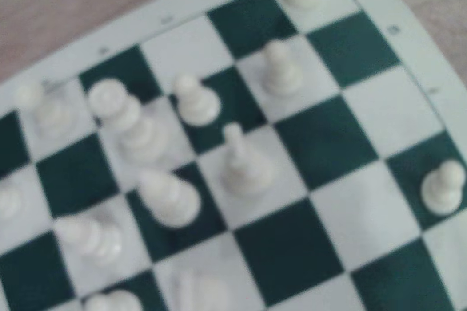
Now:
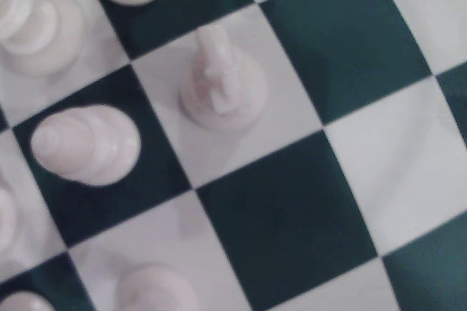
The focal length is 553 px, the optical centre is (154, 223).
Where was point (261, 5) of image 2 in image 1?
[272, 124]
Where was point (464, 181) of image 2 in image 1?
[405, 223]
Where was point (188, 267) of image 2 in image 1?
[224, 278]
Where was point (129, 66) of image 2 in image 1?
[194, 161]
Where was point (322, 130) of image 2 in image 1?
[307, 195]
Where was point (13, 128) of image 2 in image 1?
[124, 194]
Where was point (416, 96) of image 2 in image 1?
[370, 172]
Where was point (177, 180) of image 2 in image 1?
[220, 225]
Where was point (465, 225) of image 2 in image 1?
[408, 252]
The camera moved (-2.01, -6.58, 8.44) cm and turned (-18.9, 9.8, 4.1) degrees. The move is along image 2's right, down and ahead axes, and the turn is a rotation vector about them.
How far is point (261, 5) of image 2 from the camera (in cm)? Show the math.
In image 1: (272, 124)
Lens distortion: too large to triangulate
Estimated depth: about 13.5 cm
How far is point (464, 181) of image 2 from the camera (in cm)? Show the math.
In image 1: (405, 223)
Lens distortion: too large to triangulate
Estimated depth: about 13.2 cm
